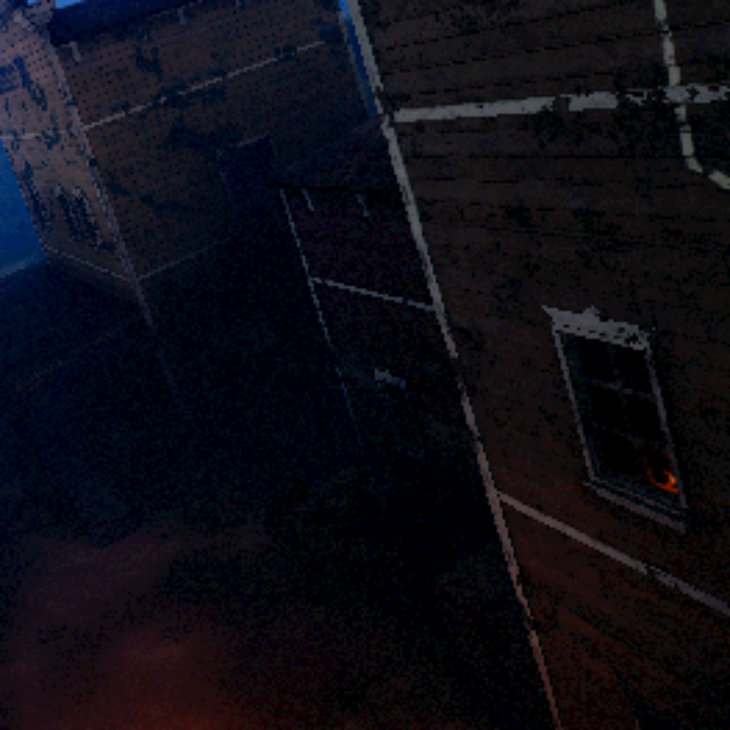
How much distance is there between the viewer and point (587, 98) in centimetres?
617

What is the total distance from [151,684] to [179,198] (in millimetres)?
11367

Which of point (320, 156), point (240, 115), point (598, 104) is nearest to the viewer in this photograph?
point (598, 104)

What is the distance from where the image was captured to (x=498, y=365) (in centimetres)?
855

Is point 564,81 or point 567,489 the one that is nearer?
point 564,81

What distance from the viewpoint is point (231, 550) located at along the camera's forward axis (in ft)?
63.0

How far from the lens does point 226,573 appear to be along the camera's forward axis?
18.6 m

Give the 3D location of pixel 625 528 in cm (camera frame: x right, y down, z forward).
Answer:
(207, 128, 820)

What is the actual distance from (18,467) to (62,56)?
12449 millimetres

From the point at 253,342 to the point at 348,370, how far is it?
2.89 meters

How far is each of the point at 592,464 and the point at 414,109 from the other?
3.33m

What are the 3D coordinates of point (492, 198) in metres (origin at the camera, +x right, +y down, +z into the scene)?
(1.01, -1.41, 7.47)

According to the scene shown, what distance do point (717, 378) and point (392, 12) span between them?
374 cm

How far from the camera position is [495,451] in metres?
9.31

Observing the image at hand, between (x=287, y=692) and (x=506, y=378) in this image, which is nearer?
(x=506, y=378)

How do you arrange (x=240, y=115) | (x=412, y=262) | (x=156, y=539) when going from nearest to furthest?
(x=412, y=262), (x=156, y=539), (x=240, y=115)

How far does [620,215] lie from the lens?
6494 mm

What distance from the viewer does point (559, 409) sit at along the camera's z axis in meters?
8.13

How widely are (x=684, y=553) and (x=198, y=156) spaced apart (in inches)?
671

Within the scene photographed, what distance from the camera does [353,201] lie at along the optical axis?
15117mm

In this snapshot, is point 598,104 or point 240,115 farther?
point 240,115

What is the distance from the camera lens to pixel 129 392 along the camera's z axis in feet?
74.7

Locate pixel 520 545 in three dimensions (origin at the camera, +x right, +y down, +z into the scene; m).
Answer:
(1.46, 1.73, 9.75)
